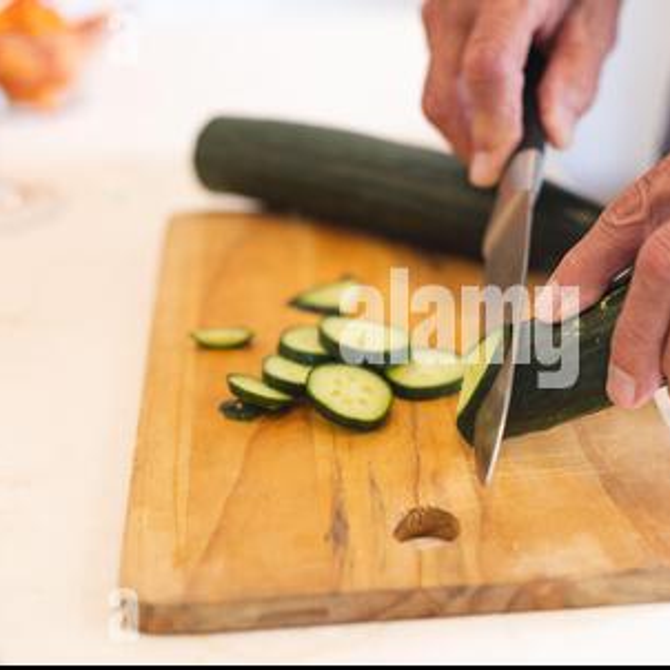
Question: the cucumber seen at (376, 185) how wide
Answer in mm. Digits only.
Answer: 50

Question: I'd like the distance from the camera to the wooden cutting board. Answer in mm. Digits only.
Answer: 882

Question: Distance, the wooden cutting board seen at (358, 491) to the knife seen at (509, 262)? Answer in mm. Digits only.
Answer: 162

